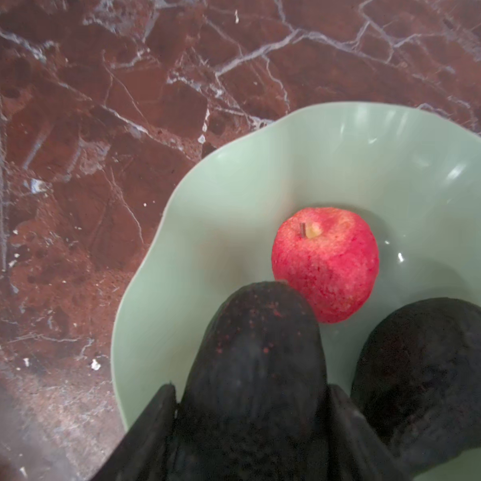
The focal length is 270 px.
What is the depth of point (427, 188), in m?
0.150
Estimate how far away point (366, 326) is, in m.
0.170
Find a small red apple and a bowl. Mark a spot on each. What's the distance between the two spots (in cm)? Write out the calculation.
Small red apple: pixel (326, 247), depth: about 13.4 cm
Bowl: pixel (478, 229), depth: about 14.7 cm
Difference in the image plane: about 8.8 cm
Depth difference = 14.7 - 13.4 = 1.3 cm
Distance = sqrt(difference in the image plane^2 + depth difference^2) = sqrt(8.8^2 + 1.3^2) = 8.9 cm
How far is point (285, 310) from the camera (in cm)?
8.9
